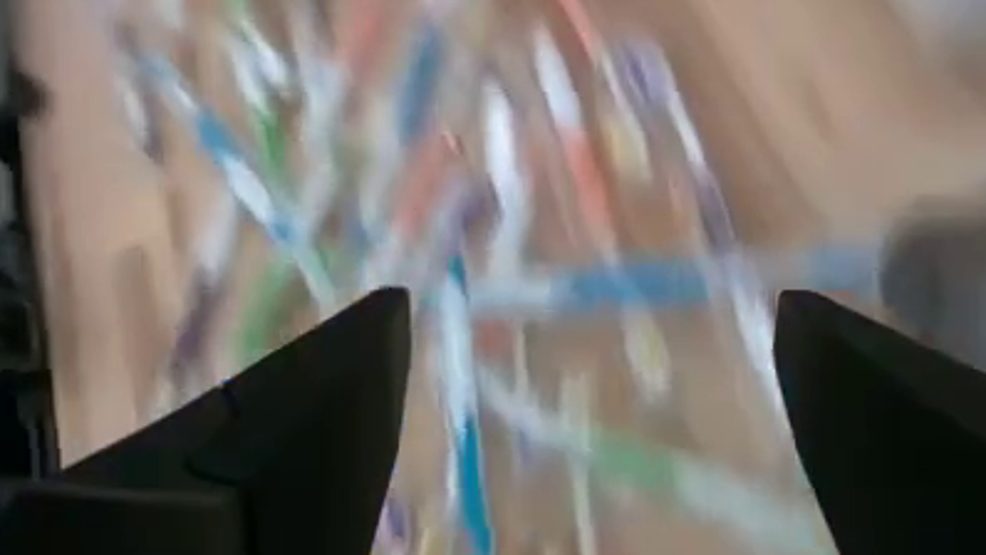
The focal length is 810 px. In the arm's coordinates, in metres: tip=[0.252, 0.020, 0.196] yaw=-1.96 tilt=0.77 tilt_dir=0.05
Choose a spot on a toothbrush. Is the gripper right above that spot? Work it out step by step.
Toothbrush: pixel (647, 345)
Going straight down, the gripper lands at: (774, 406)
Gap right in the picture: about -0.047 m
Gap up in the picture: about 0.024 m
Picture right, in the arm's axes = (cos(yaw), sin(yaw)) = (cos(-1.96), sin(-1.96)) = (-0.379, -0.925)
Picture up, in the arm's axes = (-sin(yaw), cos(yaw)) = (0.925, -0.379)
Move = gap right * picture right + gap up * picture up = -0.047 * (-0.379, -0.925) + 0.024 * (0.925, -0.379) = (0.040, 0.034) m
New position = tip + move = (0.252, 0.020) + (0.040, 0.034) = (0.292, 0.054) m
Distance to move = sqrt(0.040^2 + 0.034^2) = 0.052 m
Lined up (within 0.02 m)? 0.052 >= 0.02, so no
